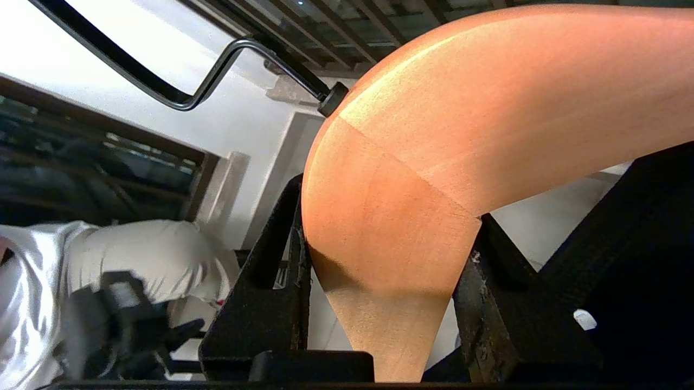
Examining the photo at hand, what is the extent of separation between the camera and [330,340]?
48.37 inches

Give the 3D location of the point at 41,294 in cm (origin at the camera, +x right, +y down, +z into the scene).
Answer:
(-69.8, 22.6, 78.4)

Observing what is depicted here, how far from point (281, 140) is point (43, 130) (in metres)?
0.807

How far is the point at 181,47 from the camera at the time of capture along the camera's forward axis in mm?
1142

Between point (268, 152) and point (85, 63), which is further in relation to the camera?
point (268, 152)

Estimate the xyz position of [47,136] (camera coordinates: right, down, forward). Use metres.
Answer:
(-0.969, -0.186, 1.112)

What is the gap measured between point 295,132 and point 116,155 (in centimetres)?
69.0

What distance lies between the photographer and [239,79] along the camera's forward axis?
4.378 ft

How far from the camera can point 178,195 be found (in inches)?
56.04

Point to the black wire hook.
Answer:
(185, 105)

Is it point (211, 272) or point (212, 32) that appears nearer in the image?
point (211, 272)

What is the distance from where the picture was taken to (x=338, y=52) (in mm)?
935

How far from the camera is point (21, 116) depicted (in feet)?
3.450

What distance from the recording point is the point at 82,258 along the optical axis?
2.721ft

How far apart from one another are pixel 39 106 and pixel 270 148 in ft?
2.517

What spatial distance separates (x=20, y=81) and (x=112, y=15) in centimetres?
31.2

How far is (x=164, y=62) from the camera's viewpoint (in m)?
1.163

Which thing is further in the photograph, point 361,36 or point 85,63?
point 85,63

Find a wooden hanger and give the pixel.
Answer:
(434, 162)
